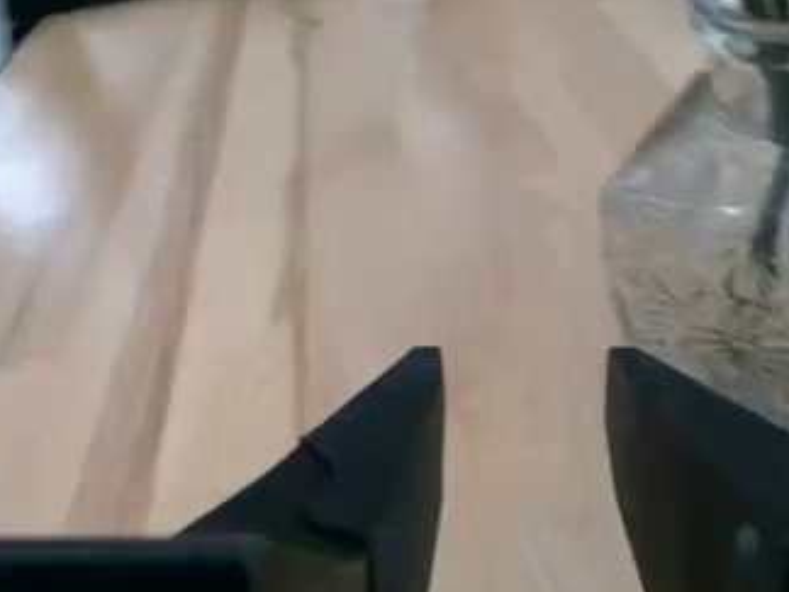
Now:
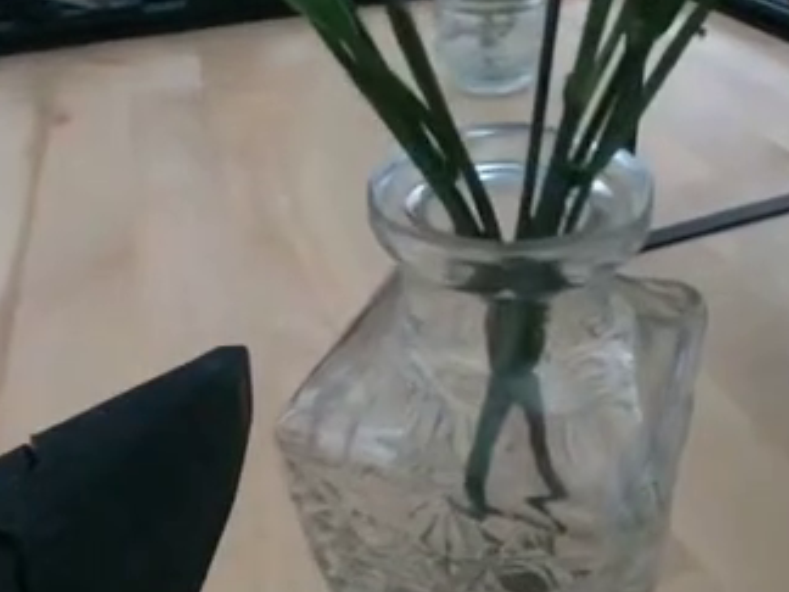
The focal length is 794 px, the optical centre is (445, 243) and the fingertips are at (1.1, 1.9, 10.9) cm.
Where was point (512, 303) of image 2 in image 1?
out of view
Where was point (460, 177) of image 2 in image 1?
out of view
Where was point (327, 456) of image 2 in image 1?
[641, 216]
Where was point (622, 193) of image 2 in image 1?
out of view
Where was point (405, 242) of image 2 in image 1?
[720, 29]
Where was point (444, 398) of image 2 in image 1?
[745, 165]
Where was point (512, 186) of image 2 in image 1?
out of view
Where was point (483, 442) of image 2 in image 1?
[778, 200]
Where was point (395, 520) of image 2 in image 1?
[698, 269]
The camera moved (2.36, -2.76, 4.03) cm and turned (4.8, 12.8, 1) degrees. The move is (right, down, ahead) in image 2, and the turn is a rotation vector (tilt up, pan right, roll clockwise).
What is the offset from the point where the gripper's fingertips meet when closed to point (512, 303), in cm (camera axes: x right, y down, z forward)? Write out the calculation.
Same point in image 1: out of view, so can't triangulate
Depth by eye ≈ 12.3 cm
Right of the camera = (x − centre x) × depth / focal length = (512 − 445) × 12.3 / 794 = 1.0 cm
Down from the camera = (y − centre y) × depth / focal length = (303 − 243) × 12.3 / 794 = 0.9 cm
From the fingertips = (right, down, depth) − fingertips = (1.0, 0.9, 12.3) − (1.1, 1.9, 10.9) = (-0.1, -1.0, 1.4) cm
Between the fingers? no
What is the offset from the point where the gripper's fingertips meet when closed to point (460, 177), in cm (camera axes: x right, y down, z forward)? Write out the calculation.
Same point in image 1: out of view, so can't triangulate
Depth by eye ≈ 12.4 cm
Right of the camera = (x − centre x) × depth / focal length = (460 − 445) × 12.4 / 794 = 0.2 cm
Down from the camera = (y − centre y) × depth / focal length = (177 − 243) × 12.4 / 794 = -1.0 cm
From the fingertips = (right, down, depth) − fingertips = (0.2, -1.0, 12.4) − (1.1, 1.9, 10.9) = (-0.9, -2.9, 1.5) cm
Between the fingers? no
